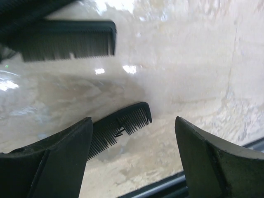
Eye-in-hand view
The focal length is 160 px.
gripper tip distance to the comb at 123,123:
2.3 cm
